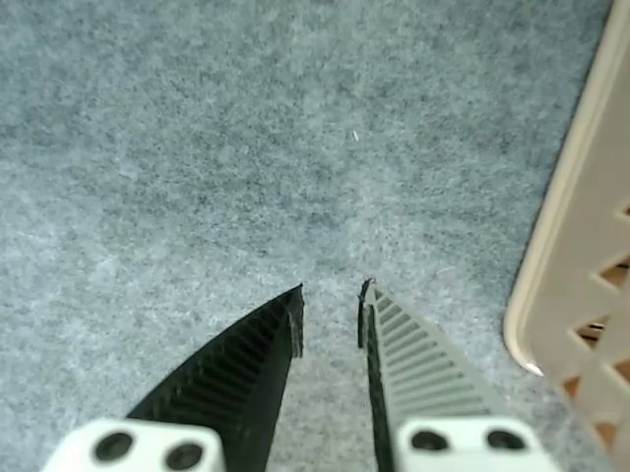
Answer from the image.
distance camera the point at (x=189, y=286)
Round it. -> The depth is 5 in.
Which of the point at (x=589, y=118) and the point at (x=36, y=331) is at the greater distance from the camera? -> Looks like the point at (x=36, y=331).
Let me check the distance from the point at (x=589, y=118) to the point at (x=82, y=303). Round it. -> roughly 6 in
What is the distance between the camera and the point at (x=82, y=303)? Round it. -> I'd say 5 in.
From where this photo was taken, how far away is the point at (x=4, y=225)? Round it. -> That's 5 in.
